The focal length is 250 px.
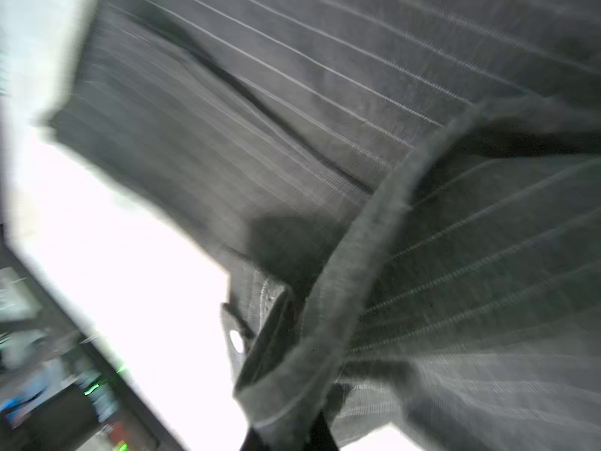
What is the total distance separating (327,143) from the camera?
0.440 feet

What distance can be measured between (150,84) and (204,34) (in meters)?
0.060

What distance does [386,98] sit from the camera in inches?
4.75

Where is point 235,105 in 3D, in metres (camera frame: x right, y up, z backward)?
(-0.040, 0.069, -0.151)

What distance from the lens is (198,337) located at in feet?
0.719

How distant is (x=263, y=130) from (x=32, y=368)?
0.187m

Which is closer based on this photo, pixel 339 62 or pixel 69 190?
pixel 339 62

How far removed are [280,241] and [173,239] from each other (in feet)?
0.355

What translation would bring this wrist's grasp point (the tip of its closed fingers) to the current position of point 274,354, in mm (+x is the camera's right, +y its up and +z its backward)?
(-3, 2, -4)

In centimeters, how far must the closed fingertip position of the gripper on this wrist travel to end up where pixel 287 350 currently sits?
0.6

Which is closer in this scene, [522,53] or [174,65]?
[522,53]

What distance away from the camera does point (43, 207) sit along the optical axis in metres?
0.302

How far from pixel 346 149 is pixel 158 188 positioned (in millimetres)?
147

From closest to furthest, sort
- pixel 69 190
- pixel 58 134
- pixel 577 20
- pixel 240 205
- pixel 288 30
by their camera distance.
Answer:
pixel 577 20 → pixel 288 30 → pixel 240 205 → pixel 58 134 → pixel 69 190

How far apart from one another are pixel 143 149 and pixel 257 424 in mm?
192

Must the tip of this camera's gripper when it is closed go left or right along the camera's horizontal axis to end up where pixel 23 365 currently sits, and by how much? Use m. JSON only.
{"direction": "left", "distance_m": 0.153}

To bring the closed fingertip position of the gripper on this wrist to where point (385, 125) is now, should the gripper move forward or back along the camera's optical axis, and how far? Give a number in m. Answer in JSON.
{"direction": "forward", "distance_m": 0.028}

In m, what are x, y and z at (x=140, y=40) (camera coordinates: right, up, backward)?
(-0.116, 0.126, -0.173)

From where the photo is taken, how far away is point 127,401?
0.290 m

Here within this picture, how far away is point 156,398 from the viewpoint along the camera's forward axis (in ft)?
0.893

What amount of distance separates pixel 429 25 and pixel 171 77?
156 millimetres

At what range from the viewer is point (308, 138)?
0.451 ft

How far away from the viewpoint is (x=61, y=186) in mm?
272

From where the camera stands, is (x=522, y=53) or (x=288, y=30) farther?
(x=288, y=30)

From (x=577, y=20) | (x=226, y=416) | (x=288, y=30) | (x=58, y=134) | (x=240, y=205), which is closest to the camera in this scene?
(x=577, y=20)

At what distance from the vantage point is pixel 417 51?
0.113m

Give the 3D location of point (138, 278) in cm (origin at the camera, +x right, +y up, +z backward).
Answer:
(-16.2, -4.9, -24.1)
